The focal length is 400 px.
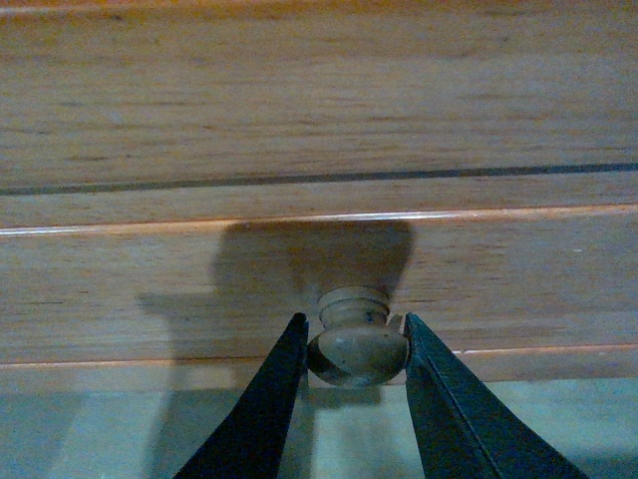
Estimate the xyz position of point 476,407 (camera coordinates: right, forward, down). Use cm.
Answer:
(2.7, 6.8, 2.8)

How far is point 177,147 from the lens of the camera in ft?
0.21

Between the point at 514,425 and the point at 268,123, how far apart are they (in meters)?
0.06

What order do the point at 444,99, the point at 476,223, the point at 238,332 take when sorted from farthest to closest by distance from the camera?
the point at 238,332 > the point at 476,223 > the point at 444,99

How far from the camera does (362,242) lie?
8.4cm

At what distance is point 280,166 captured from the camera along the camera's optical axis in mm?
66

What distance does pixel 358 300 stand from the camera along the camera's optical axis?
94mm

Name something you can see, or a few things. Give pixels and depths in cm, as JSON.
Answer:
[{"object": "drawer knob", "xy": [358, 349], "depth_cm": 8.7}]

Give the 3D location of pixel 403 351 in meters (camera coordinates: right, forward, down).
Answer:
(0.019, 0.089, 0.024)

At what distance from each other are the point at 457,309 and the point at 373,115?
6.9 centimetres

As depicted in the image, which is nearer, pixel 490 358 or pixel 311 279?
pixel 311 279

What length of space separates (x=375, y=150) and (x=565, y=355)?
0.12 m

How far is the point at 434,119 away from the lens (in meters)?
0.06

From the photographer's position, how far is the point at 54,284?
0.09m

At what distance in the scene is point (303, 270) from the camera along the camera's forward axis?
9.1 cm

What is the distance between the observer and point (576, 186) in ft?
0.24

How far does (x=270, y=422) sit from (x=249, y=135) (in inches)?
1.84

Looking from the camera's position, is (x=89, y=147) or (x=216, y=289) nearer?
(x=89, y=147)
